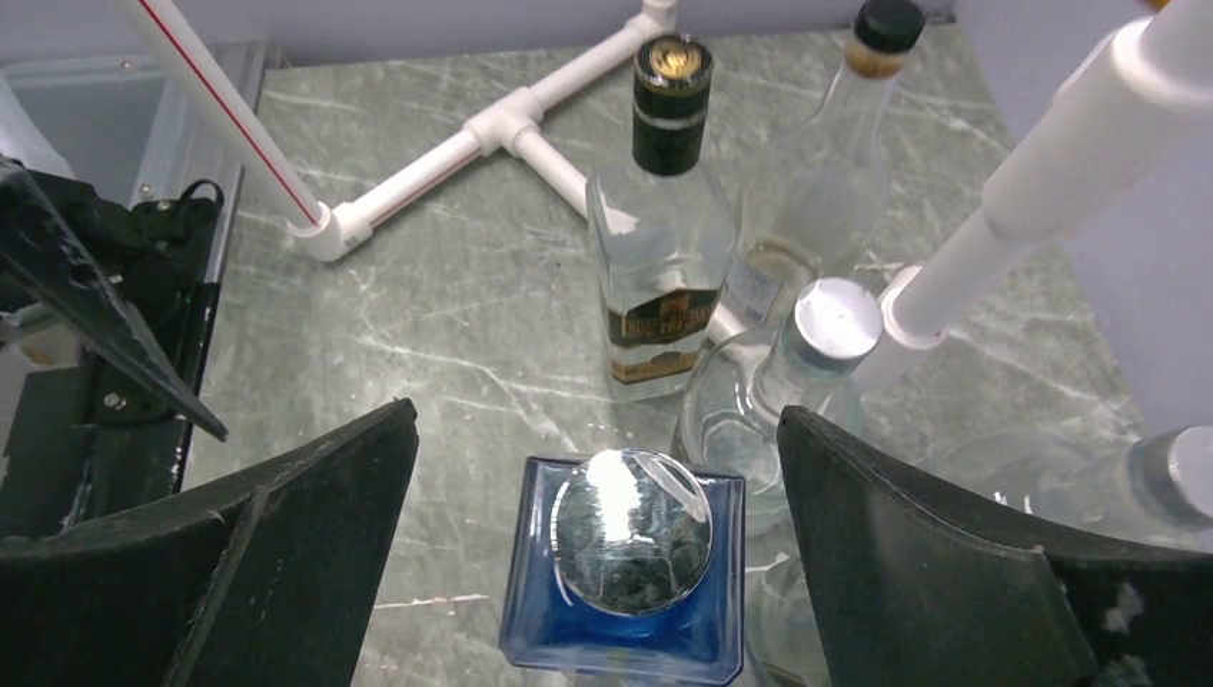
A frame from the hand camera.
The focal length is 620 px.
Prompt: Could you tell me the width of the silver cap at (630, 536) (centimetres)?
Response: 3.2

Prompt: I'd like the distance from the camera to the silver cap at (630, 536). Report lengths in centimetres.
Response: 11.9

